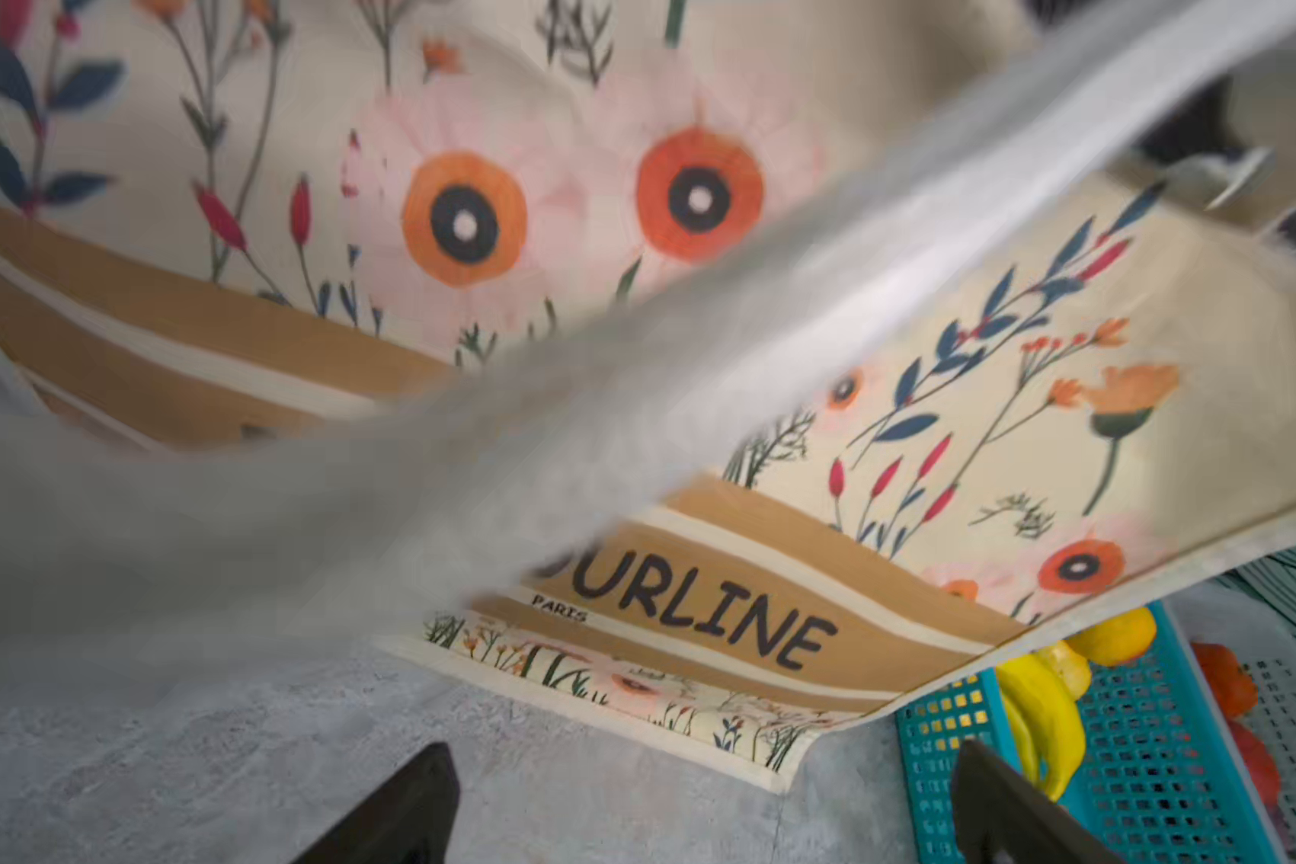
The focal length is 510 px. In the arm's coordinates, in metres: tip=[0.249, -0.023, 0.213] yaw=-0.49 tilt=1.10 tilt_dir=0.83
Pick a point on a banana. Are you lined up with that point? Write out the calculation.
Banana: at (1032, 683)
Spot straight below the gripper: (510, 805)
Offset right in the picture ≈ 0.346 m
Offset up in the picture ≈ 0.071 m
Picture right, in the arm's axes = (cos(yaw), sin(yaw)) = (cos(-0.49), sin(-0.49)) = (0.882, -0.471)
Picture up, in the arm's axes = (-sin(yaw), cos(yaw)) = (0.471, 0.882)
Move = offset right · picture right + offset up · picture up = 0.346 · (0.882, -0.471) + 0.071 · (0.471, 0.882) = (0.339, -0.100) m
Goal = tip + move = (0.249, -0.023) + (0.339, -0.100) = (0.588, -0.123) m
Distance to move = √(0.339² + (-0.100)²) = 0.353 m
Lined up (within 0.02 m)? 0.353 ≥ 0.02, so no
